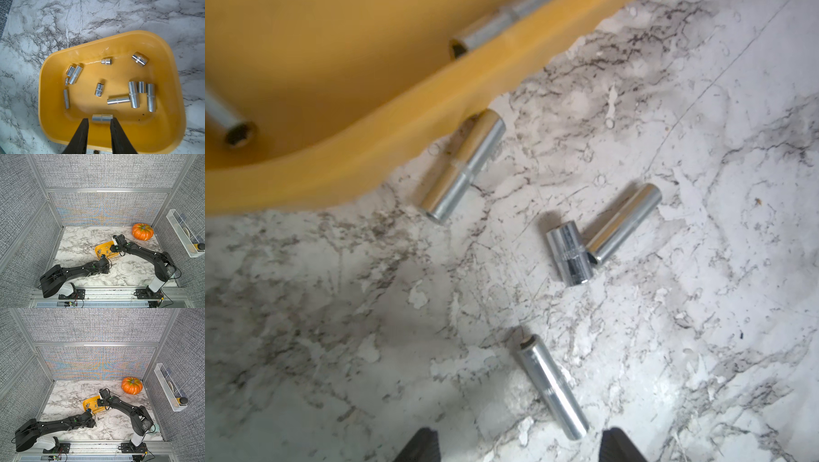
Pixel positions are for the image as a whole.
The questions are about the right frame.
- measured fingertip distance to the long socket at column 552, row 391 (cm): 3.5
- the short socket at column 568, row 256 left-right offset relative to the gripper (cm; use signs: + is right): 2.4
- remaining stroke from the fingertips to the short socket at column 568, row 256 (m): 0.055
